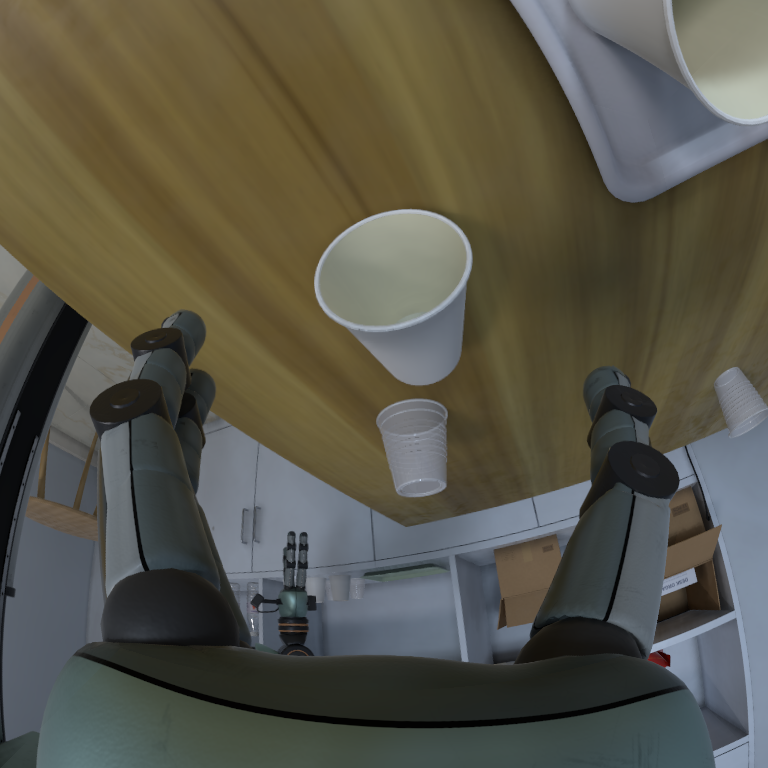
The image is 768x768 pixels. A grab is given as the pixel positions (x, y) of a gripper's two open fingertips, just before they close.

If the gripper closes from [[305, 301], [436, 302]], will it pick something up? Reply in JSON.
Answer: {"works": false, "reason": "slips"}

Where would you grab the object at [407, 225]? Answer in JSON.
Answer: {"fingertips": [[391, 259], [401, 300]]}

